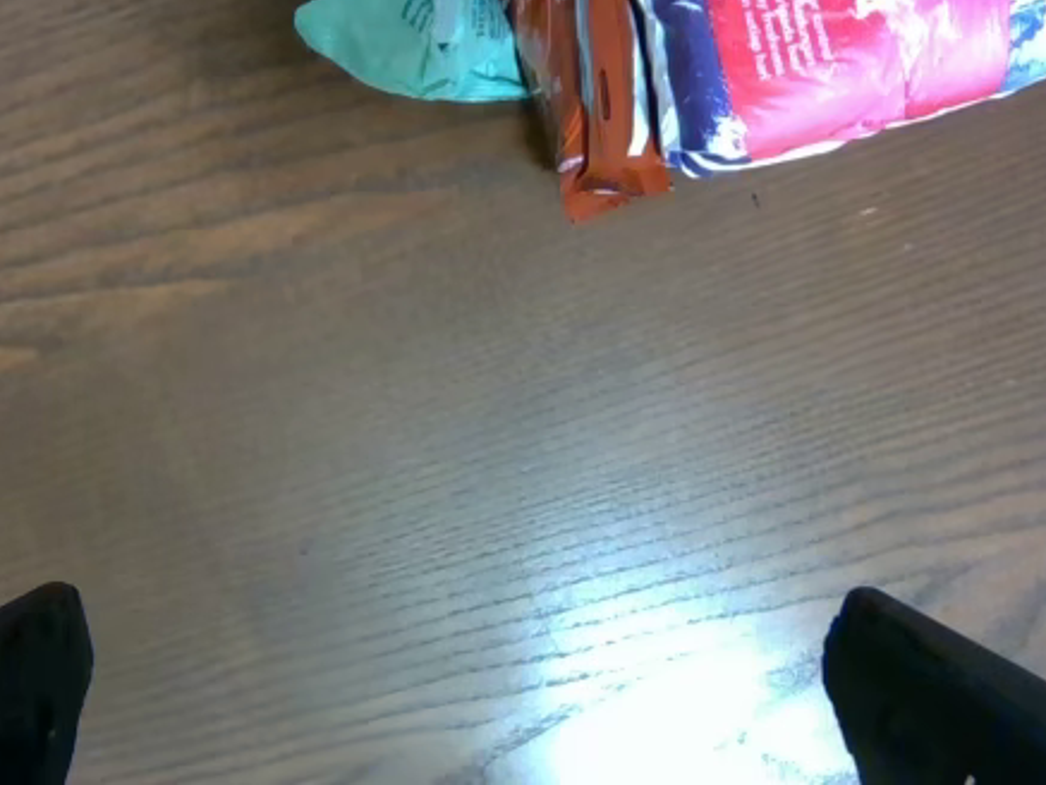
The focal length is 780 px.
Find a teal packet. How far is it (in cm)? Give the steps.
Pixel: (405, 22)
Opposite edges: (298, 13), (503, 13)
Span in the image = 503 - 298 = 205 px
Real span ≈ 6.3 cm
Distance from the camera = focal length * real span / span in the image = 780 * 6.3 / 205 = 24.0 cm
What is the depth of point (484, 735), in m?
0.278
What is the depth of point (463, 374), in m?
0.271
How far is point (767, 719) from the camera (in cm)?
27.3
